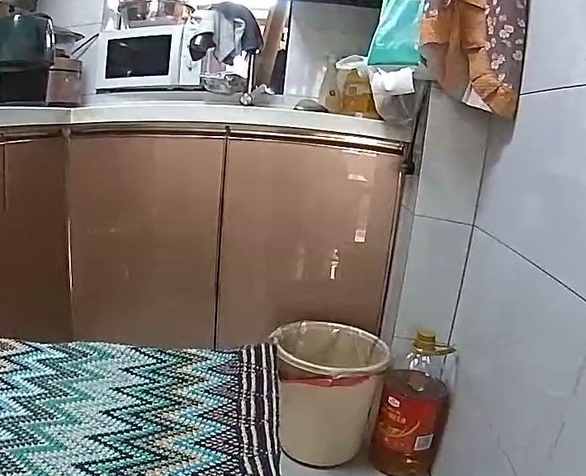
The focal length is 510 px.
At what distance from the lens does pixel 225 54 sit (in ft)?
4.982

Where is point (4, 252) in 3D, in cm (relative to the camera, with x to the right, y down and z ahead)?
(-65.3, -0.5, 103.8)

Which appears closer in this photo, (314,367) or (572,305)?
(572,305)

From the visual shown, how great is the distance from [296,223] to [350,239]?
0.144 meters

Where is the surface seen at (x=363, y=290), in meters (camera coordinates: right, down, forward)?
(0.188, 0.139, 1.351)

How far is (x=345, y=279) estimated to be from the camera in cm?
134.8

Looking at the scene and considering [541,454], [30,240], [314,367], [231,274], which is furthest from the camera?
[231,274]

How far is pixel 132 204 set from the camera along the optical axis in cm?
134.0

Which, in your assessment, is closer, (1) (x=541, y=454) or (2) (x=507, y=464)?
(1) (x=541, y=454)

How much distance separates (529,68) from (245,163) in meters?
0.727

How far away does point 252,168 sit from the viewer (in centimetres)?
130.6

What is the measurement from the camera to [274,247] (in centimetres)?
134.2

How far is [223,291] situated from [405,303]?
49.5cm

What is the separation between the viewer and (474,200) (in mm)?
1107

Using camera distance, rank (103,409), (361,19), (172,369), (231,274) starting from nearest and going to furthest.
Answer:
1. (103,409)
2. (172,369)
3. (231,274)
4. (361,19)

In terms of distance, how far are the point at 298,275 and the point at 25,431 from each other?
990mm

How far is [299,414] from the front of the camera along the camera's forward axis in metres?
1.082

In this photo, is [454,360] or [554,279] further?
[454,360]

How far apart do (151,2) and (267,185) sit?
1.056m

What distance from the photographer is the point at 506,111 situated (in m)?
0.924

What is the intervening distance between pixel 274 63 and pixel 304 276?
2.917 ft

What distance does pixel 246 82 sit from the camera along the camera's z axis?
5.628 feet

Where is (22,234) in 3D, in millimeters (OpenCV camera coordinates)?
(-647, -44, 1119)
